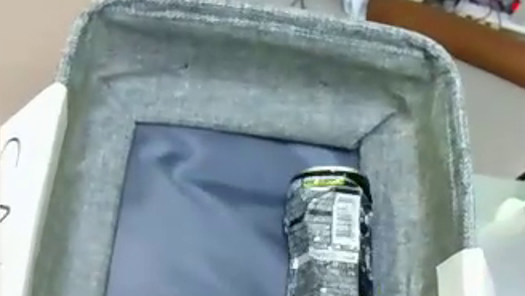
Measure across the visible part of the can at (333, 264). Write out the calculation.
Actual span ≈ 4.9 cm
Edge pixels: (288, 264), (370, 264)
Span in the image = 370 - 288 = 82 px
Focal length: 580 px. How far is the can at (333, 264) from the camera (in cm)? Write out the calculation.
Distance = focal length · actual span / span in the image = 580 · 4.9 / 82 = 34.7 cm
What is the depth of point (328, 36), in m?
0.33
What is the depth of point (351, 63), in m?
0.34
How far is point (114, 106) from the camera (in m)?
0.37
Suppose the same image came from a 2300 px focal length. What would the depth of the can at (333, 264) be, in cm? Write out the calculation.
Distance = focal length · actual span / span in the image = 2300 · 4.9 / 82 = 137.4 cm
